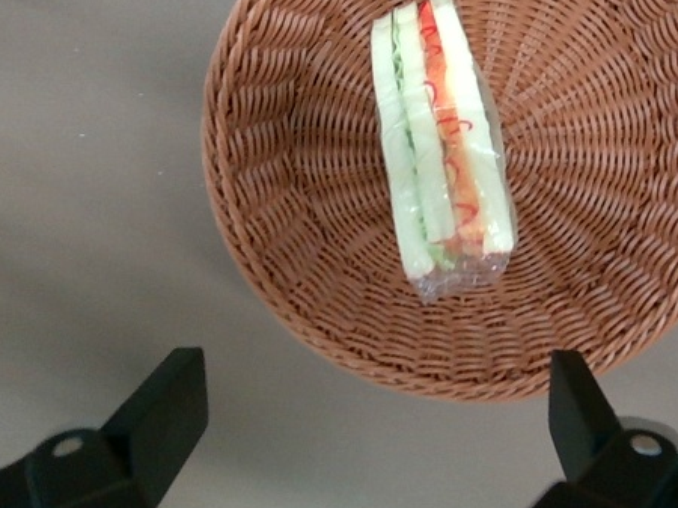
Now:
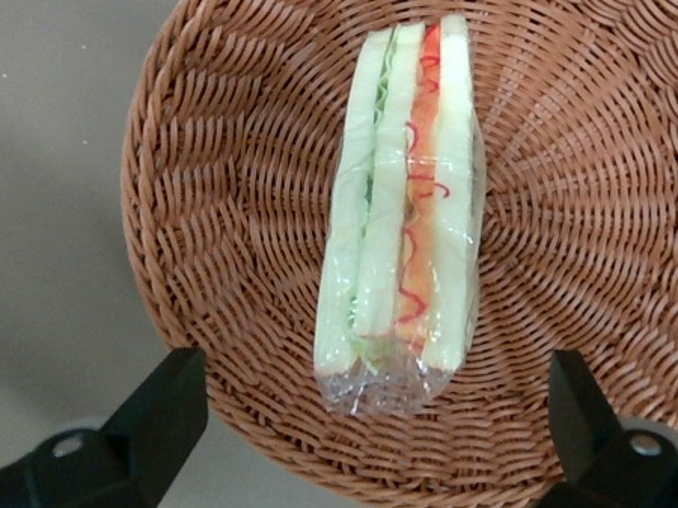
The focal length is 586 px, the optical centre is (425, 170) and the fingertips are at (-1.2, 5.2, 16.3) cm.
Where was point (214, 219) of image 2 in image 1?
[285, 205]
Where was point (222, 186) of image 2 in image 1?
[283, 177]
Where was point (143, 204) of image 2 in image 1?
[230, 202]
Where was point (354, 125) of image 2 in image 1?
[384, 95]
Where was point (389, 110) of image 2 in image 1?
[408, 76]
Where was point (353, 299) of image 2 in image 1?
[422, 219]
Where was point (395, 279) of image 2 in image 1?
[449, 197]
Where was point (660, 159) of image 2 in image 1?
[633, 63]
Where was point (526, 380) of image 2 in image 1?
[569, 274]
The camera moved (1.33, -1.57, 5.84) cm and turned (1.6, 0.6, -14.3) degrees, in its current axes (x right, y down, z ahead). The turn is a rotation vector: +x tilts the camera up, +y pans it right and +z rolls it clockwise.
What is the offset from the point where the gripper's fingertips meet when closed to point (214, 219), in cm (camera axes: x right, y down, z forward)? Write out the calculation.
In image 1: (285, 205)
Lens distortion: small
Corrected for the turn = (285, 205) rotated by (-1.6, -0.6, 14.3) degrees = (272, 185)
Shift in x = 272 − 214 = 58 px
Pixels from centre = 272 − 425 = -153 px
Depth = (focal length × move right − pixels from centre × move ahead) ÷ shift = (586 × 1.33 − (-153) × 5.84) ÷ 58 = (779.38 − (-893.52)) ÷ 58 = 1672.9 ÷ 58 = 28.8 cm
Right of the camera = (x − centre x) × depth ÷ focal length = (214 − 425) × 28.8 ÷ 586 = -10.4 cm
Down from the camera = (y − centre y) × depth ÷ focal length = (219 − 170) × 28.8 ÷ 586 = 2.4 cm
From the fingertips = (right, down, depth) − fingertips = (-10.4, 2.4, 28.8) − (-1.2, 5.2, 16.3) = (-9.2, -2.8, 12.5) cm
Would the fingertips close on that exact spot? no
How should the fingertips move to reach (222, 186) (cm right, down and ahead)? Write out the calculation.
In image 1: (283, 177)
Lens distortion: small
Corrected for the turn = (283, 177) rotated by (-1.6, -0.6, 14.3) degrees = (277, 157)
Shift in x = 277 − 222 = 55 px
Pixels from centre = 277 − 425 = -148 px
Depth = (focal length × move right − pixels from centre × move ahead) ÷ shift = (586 × 1.33 − (-148) × 5.84) ÷ 55 = (779.38 − (-864.32)) ÷ 55 = 1643.7 ÷ 55 = 29.9 cm
Right of the camera = (x − centre x) × depth ÷ focal length = (222 − 425) × 29.9 ÷ 586 = -10.4 cm
Down from the camera = (y − centre y) × depth ÷ focal length = (186 − 170) × 29.9 ÷ 586 = 0.8 cm
From the fingertips = (right, down, depth) − fingertips = (-10.4, 0.8, 29.9) − (-1.2, 5.2, 16.3) = (-9.2, -4.4, 13.6) cm
Would the fingertips close on that exact spot? no
